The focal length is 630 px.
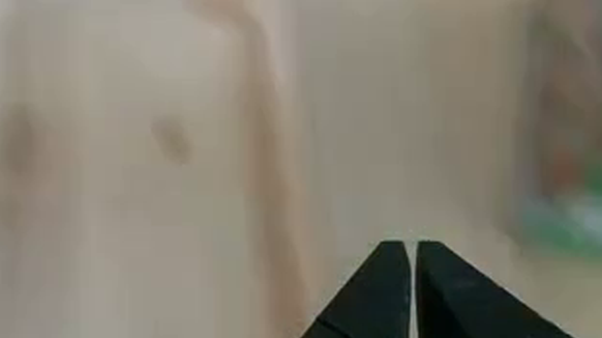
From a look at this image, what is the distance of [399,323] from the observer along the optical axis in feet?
0.24

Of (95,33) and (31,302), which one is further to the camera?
(95,33)

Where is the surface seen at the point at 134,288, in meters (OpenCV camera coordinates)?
(-0.069, 0.050, 0.271)

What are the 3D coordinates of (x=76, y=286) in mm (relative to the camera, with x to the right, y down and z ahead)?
(-91, 49, 269)

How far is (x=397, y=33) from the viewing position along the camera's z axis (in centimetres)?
16.0

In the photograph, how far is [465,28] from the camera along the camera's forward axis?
16.3cm

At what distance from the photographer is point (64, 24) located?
0.32 meters

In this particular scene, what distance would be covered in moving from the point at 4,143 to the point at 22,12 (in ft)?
0.23

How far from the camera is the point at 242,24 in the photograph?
13.06 inches

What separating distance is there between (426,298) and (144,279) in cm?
20.4

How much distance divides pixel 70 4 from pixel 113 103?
0.198 ft

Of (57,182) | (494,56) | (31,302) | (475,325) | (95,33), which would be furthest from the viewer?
(95,33)

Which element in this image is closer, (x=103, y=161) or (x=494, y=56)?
(x=494, y=56)

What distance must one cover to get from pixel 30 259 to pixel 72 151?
0.167 ft

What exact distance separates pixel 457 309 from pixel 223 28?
0.900ft

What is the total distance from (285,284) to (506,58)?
154mm

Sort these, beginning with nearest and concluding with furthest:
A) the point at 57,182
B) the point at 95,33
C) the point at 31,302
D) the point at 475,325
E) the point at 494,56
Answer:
the point at 475,325 < the point at 494,56 < the point at 31,302 < the point at 57,182 < the point at 95,33

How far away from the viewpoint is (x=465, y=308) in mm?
77

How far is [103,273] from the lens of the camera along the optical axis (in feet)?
0.89

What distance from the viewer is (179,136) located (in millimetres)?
302

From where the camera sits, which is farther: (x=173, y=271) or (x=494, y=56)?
(x=173, y=271)

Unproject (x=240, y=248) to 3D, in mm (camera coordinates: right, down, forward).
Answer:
(-26, 35, 283)

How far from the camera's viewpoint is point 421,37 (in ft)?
0.53
